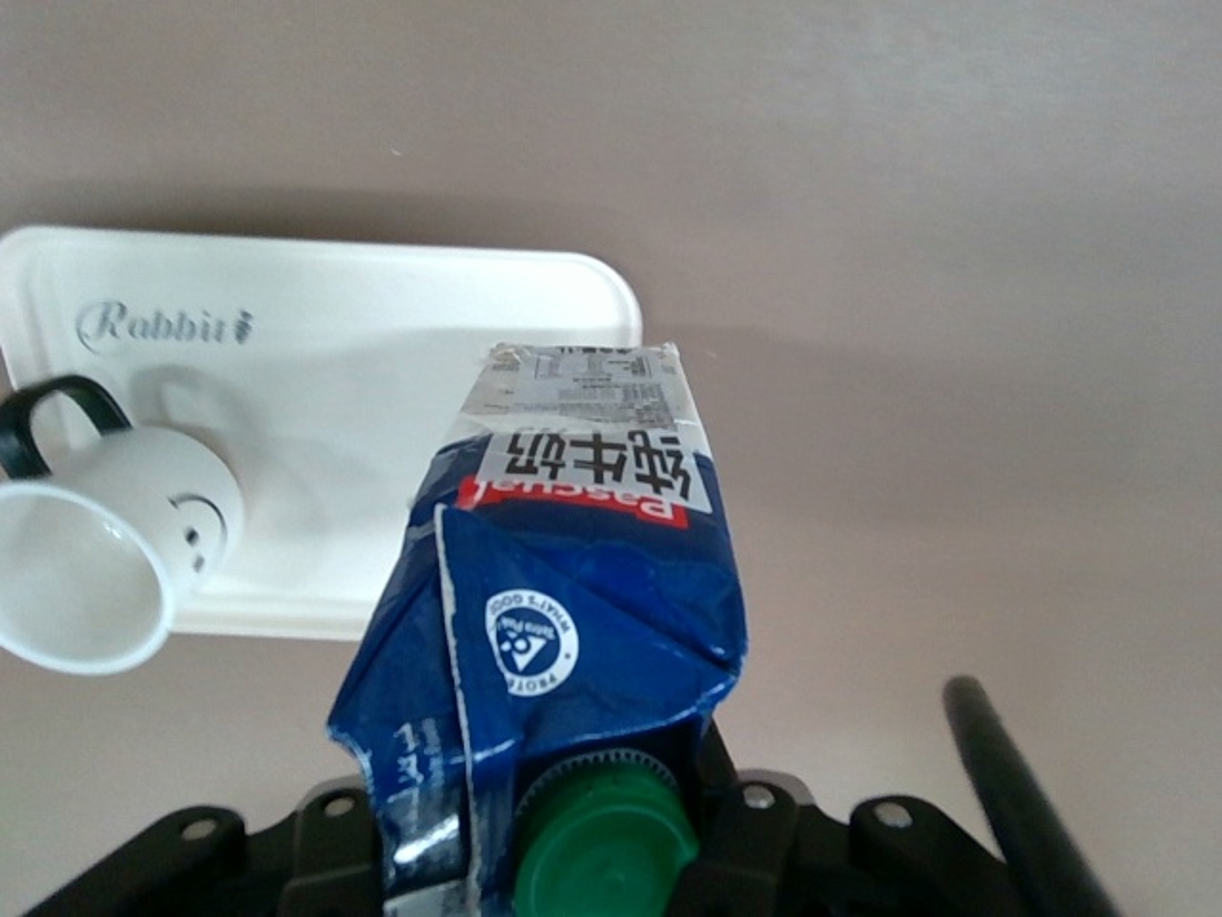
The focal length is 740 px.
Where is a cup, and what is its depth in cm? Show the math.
Location: (83, 593)
Edge pixels: (122, 411), (122, 669)
Size in the image = 669 - 411 = 258 px
Actual size: about 12.3 cm
Depth = focal length * actual size / size in the image = 740 * 12.3 / 258 = 35.3 cm
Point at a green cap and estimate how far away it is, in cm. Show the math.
Location: (604, 835)
Edge pixels: (520, 838), (695, 838)
Size in the image = 695 - 520 = 175 px
Actual size: about 2.6 cm
Depth = focal length * actual size / size in the image = 740 * 2.6 / 175 = 11.0 cm
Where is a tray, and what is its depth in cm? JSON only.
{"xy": [319, 362], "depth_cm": 36.5}
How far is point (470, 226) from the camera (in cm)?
34.4
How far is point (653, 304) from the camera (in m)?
0.360
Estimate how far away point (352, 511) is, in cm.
39.8
